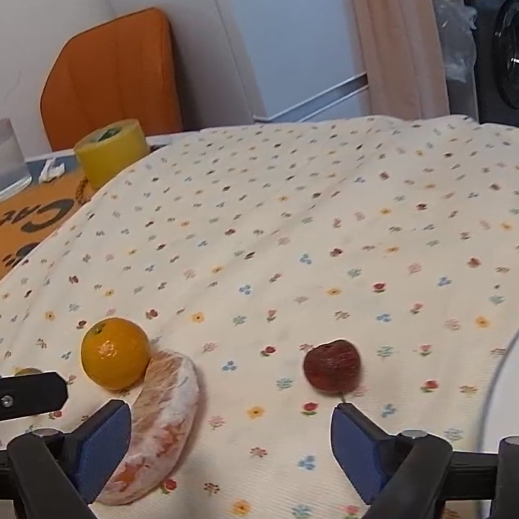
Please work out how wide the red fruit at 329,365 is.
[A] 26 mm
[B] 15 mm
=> A
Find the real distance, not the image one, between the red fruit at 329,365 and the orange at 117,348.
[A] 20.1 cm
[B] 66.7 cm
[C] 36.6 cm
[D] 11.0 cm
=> D
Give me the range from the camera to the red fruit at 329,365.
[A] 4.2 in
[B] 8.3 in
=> B
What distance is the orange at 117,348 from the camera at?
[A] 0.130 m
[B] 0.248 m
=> B
